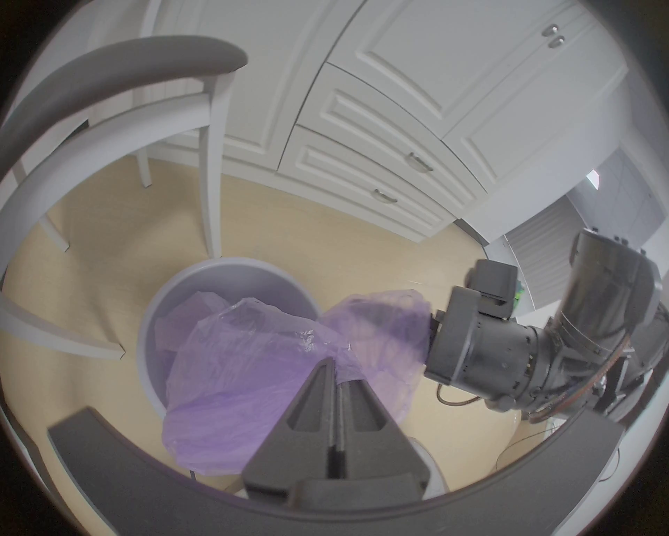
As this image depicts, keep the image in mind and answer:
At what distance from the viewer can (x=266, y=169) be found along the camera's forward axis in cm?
54.4

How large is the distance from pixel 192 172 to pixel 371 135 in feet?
1.99

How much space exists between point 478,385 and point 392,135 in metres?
0.59

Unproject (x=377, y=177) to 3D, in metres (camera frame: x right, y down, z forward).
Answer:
(0.153, -0.317, 0.582)

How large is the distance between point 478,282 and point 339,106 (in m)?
0.51

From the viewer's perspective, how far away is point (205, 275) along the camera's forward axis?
195 millimetres

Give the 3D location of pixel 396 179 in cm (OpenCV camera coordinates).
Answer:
(22.3, -31.8, 58.4)

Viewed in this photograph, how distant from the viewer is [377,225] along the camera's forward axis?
830 millimetres

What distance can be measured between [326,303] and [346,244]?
253 mm

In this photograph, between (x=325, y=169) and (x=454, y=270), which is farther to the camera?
(x=454, y=270)

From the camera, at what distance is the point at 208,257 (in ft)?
1.36

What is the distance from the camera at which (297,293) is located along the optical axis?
0.24 meters

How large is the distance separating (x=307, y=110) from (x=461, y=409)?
4.263 ft

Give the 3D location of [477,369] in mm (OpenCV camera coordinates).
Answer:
(90, 63, 85)

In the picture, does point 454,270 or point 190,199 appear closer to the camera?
point 190,199

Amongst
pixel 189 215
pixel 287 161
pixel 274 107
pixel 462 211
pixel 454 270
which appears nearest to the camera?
pixel 274 107

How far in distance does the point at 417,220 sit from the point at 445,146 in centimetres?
36.6

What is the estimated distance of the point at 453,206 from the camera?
672 mm

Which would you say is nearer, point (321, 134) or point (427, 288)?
point (321, 134)

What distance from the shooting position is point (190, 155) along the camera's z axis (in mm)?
443

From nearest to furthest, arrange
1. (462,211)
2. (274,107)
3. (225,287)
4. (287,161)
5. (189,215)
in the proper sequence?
1. (225,287)
2. (274,107)
3. (189,215)
4. (287,161)
5. (462,211)

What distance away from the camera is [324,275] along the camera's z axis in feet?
1.87

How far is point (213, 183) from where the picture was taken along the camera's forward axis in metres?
0.23
